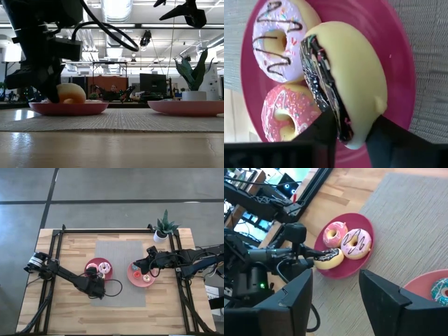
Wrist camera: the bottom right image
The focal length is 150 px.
Estimate the distance between the camera and the blue donut located at (446, 291). (in millimeters) Number only.
253
Estimate the distance between the camera and the spot at (322, 291). (in millimeters) Number only.
431
Estimate the distance between the camera and the spot at (326, 276). (in millimeters) Number only.
444
Estimate the distance between the camera and the spot at (253, 301). (in millimeters) Number only.
273
